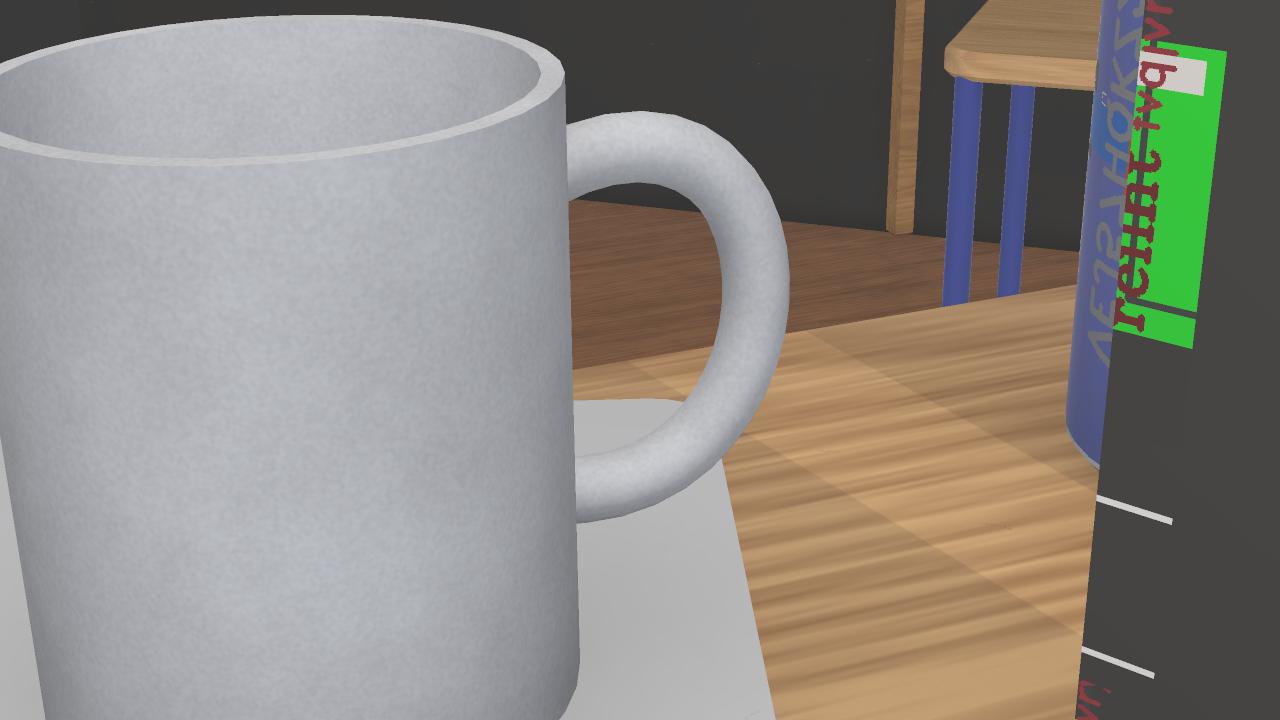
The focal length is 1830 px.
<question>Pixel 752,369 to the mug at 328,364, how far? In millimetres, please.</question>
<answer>81 millimeters</answer>
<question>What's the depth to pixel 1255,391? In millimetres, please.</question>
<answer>128 millimeters</answer>
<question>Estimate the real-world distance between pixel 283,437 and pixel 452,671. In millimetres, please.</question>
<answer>41 millimeters</answer>
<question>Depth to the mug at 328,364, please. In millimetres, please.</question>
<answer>208 millimeters</answer>
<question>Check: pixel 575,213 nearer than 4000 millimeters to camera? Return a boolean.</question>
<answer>true</answer>
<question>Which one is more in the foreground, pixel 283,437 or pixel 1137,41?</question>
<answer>pixel 283,437</answer>
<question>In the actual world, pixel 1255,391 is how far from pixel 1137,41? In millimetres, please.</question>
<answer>170 millimeters</answer>
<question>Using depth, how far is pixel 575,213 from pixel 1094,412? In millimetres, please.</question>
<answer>2527 millimeters</answer>
